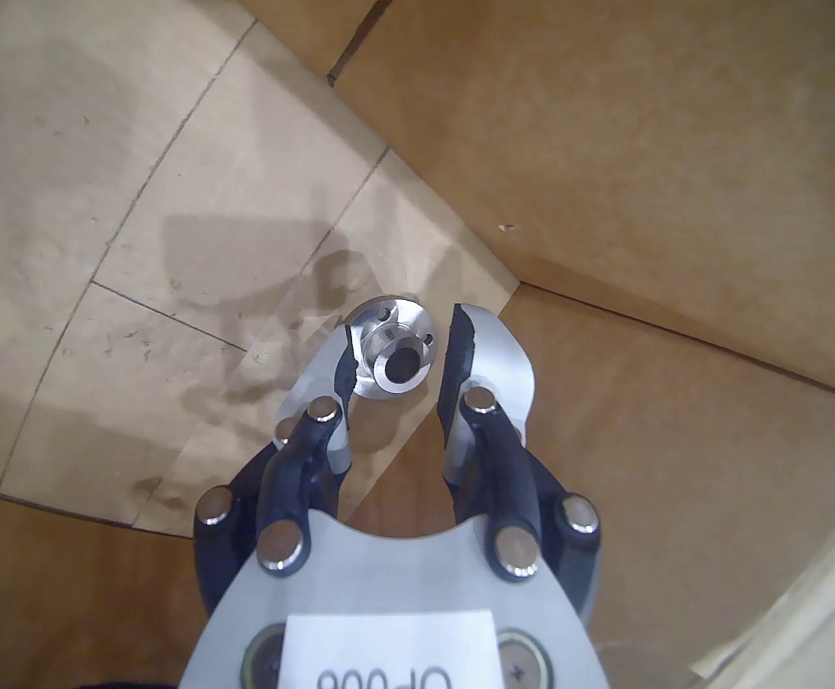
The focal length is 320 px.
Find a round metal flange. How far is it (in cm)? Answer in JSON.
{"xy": [393, 331], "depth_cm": 14.8}
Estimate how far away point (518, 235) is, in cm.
13.4
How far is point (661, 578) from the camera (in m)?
0.091
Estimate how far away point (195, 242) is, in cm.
12.1
